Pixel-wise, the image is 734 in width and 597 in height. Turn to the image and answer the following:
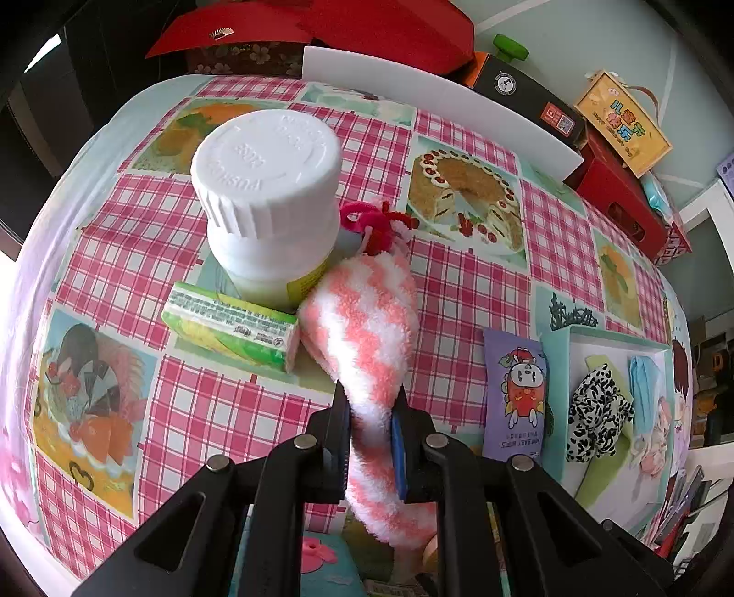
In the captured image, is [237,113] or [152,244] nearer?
[152,244]

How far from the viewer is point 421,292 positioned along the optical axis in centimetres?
18.2

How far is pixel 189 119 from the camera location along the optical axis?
0.182 metres

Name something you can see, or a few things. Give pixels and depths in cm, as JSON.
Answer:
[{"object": "white pill bottle", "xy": [271, 202], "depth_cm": 6.8}, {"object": "red pipe-cleaner knot", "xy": [381, 225], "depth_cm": 16.4}, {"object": "fuzzy pink-and-white striped sock", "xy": [367, 322], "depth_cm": 10.5}, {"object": "pink checked cloth", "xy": [464, 294], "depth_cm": 18.8}, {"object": "green gum pack", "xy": [230, 326], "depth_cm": 10.7}]

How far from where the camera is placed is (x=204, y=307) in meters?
0.107

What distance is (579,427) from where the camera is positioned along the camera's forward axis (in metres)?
0.150

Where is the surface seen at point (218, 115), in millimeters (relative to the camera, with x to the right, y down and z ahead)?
(-139, -189, 189)

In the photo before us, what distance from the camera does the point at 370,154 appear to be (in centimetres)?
20.7

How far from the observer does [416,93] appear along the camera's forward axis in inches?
10.22

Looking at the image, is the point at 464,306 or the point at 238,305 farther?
the point at 464,306

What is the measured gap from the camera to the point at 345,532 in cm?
12.8

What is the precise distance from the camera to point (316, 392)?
0.491 feet

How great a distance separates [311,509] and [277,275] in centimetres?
12.7

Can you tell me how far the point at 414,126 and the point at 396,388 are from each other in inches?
9.91

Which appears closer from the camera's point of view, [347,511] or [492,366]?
[347,511]

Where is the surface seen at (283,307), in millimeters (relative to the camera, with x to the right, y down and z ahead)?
(-40, -4, 134)

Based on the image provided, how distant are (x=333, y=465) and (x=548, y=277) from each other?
9.25 inches

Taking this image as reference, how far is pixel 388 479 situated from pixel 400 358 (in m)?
0.047
